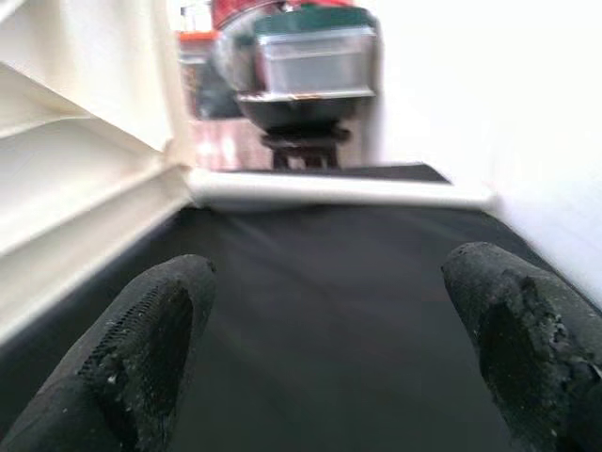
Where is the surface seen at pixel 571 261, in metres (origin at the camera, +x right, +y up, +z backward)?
(0.279, -0.041, -0.391)

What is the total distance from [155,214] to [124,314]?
17.25 inches

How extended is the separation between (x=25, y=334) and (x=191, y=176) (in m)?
0.28

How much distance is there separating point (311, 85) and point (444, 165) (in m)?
0.42

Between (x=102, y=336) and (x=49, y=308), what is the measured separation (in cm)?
33.3

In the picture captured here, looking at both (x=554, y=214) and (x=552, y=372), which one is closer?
(x=552, y=372)

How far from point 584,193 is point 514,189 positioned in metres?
0.12

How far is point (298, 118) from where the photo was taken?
1.01 metres

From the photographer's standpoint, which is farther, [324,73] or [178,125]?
[324,73]

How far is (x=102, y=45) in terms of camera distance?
0.38 metres

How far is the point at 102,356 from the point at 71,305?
0.35 metres

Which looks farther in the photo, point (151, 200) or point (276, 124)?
point (276, 124)

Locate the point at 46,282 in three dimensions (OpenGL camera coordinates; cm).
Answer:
(-22.2, -5.2, -33.1)

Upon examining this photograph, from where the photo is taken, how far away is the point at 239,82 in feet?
3.43

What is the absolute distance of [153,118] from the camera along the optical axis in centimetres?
46.2

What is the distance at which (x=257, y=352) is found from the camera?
310 mm

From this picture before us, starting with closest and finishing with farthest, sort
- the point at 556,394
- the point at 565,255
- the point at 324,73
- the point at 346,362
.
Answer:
the point at 556,394 < the point at 346,362 < the point at 565,255 < the point at 324,73

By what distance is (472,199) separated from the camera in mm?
542

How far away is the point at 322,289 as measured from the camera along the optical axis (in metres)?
0.39

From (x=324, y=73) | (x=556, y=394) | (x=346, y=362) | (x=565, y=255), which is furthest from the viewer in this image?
(x=324, y=73)

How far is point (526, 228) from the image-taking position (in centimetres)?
46.9

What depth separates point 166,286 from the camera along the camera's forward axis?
0.08 meters

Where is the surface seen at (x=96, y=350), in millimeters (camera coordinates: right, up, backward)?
(-33, -21, -60)
